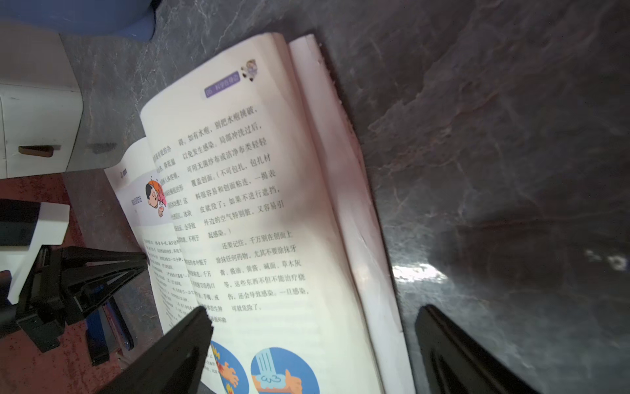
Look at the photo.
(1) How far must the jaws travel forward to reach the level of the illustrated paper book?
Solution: 5.8 centimeters
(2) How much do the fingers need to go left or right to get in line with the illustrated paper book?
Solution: left 4.3 centimeters
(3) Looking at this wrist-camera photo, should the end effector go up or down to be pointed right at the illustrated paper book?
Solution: up
